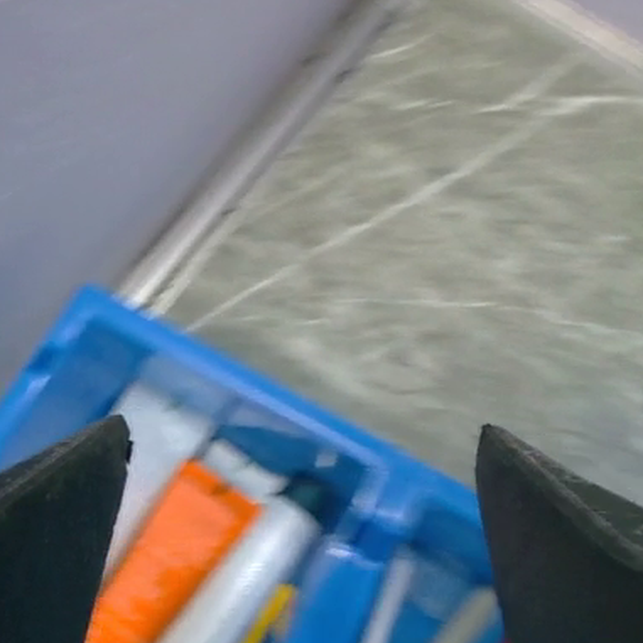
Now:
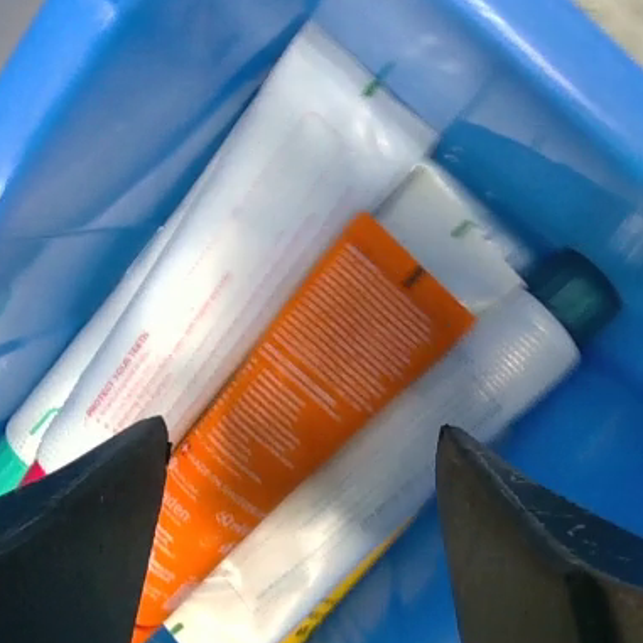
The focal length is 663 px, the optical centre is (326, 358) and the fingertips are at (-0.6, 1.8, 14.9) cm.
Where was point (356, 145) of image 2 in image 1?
[172, 434]
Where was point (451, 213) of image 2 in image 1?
[233, 460]
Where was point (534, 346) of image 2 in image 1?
[291, 522]
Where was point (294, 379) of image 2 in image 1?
[159, 554]
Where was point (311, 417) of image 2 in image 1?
[171, 577]
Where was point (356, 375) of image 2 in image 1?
[195, 547]
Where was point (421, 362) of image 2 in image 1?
[229, 534]
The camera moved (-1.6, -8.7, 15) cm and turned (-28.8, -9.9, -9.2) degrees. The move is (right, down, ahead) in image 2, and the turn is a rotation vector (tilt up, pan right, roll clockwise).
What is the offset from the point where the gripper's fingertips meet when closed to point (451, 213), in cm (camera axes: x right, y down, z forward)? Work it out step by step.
Same point in image 1: (233, 460)
Lens distortion: small
Without the rotation = (233, 460) rotated by (28.8, 9.9, 9.2) degrees = (361, 110)
Shift in y = 110 - 213 = -103 px
Pixels from centre = 110 - 358 = -248 px
Depth = (focal length * move down - pixels from centre * move ahead) / shift = (663 * (-8.7) - (-248) * 15) / (-103) = (-5768.1 - (-3720)) / (-103) = -2048.1 / (-103) = 19.9 cm
Right of the camera = (x - centre x) * depth / focal length = (451 - 326) * 19.9 / 663 = 3.8 cm
Down from the camera = (y - centre y) * depth / focal length = (213 - 358) * 19.9 / 663 = -4.4 cm
From the fingertips = (right, down, depth) - fingertips = (3.8, -4.4, 19.9) - (-0.6, 1.8, 14.9) = (4.4, -6.2, 5.0) cm
Would the fingertips close on that exact spot? no
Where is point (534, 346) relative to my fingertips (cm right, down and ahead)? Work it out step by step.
Same point in image 1: (291, 522)
Lens distortion: small
Without the rotation = (291, 522) rotated by (28.8, 9.9, 9.2) degrees = (410, 184)
Shift in y = 184 - 346 = -162 px
Pixels from centre = 184 - 358 = -174 px
Depth = (focal length * move down - pixels from centre * move ahead) / shift = (663 * (-8.7) - (-174) * 15) / (-162) = (-5768.1 - (-2610)) / (-162) = -3158.1 / (-162) = 19.5 cm
Right of the camera = (x - centre x) * depth / focal length = (534 - 326) * 19.5 / 663 = 6.1 cm
Down from the camera = (y - centre y) * depth / focal length = (346 - 358) * 19.5 / 663 = -0.4 cm
From the fingertips = (right, down, depth) - fingertips = (6.1, -0.4, 19.5) - (-0.6, 1.8, 14.9) = (6.7, -2.2, 4.6) cm
Would the fingertips close on that exact spot? no
